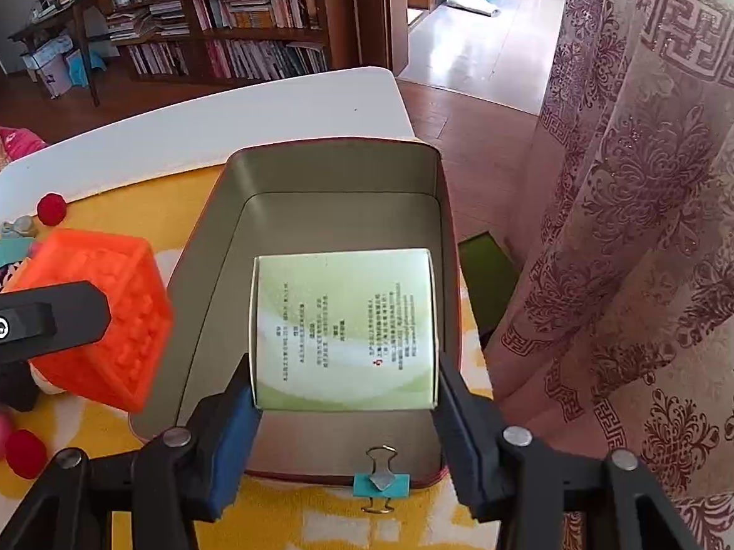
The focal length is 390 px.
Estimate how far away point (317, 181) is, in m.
0.341
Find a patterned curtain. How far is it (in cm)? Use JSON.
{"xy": [667, 275], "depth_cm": 21.4}
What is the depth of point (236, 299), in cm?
29.1
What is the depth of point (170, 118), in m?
0.502
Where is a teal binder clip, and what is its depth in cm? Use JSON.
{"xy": [382, 482], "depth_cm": 15.0}
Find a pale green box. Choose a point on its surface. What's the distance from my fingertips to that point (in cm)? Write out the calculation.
Where the fingertips would meet: at (348, 369), depth ≈ 12.9 cm
Pale green box: at (344, 325), depth ≈ 10.2 cm
Forward = object depth - fingertip depth = 10.2 - 12.9 = -2.7 cm
Right of the fingertips ≈ -0.1 cm
Down from the fingertips ≈ -2.0 cm
Total distance = √(forward² + right² + down²) = √((-2.7)² + (-0.1)² + (-2.0)²) = 3.4 cm
